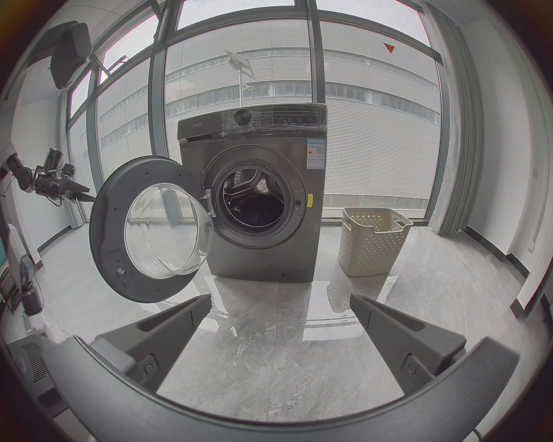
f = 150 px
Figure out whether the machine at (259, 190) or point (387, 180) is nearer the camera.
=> the machine at (259, 190)
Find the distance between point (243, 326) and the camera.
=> around 56.3 cm
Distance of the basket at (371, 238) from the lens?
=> around 66.4 cm
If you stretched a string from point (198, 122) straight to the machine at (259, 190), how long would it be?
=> around 37.0 cm
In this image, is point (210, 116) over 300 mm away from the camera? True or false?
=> true
